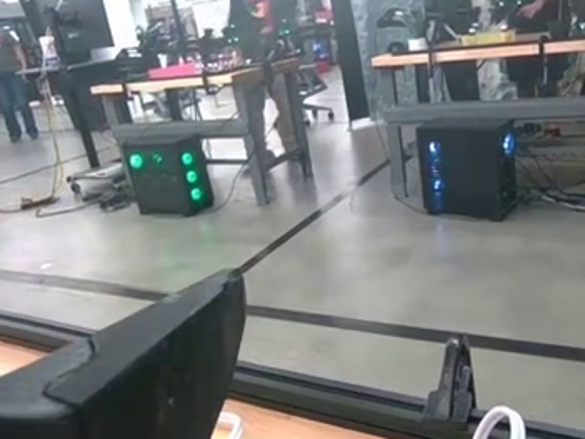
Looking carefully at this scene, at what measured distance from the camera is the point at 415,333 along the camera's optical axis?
182.6cm

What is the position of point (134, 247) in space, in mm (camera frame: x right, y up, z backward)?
(-785, -143, -2955)

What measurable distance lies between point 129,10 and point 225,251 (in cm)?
235.0

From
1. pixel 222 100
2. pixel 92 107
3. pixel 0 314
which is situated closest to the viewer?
pixel 0 314

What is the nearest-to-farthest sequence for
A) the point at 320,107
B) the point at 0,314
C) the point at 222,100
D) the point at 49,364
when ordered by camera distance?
the point at 49,364
the point at 0,314
the point at 222,100
the point at 320,107

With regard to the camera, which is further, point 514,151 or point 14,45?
point 14,45

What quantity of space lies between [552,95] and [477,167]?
2.147 ft

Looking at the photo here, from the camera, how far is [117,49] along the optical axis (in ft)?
11.438

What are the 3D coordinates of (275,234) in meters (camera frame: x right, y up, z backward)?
(-0.071, -0.075, -2.811)

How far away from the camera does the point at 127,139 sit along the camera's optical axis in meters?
3.356

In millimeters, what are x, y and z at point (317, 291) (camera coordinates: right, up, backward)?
(109, -290, -2225)

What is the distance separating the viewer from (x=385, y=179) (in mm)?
3410

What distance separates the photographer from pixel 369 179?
3487mm

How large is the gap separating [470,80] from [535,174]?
2.270 feet

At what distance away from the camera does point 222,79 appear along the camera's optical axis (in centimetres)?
289.5

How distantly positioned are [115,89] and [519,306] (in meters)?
2.490

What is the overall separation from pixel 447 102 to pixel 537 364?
165.5 cm

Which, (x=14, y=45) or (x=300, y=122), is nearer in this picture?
(x=300, y=122)

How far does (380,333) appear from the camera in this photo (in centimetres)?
186.7

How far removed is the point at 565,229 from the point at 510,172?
42.4cm

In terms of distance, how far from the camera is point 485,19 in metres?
2.629

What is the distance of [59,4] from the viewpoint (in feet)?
11.220

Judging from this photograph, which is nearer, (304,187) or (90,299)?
(90,299)
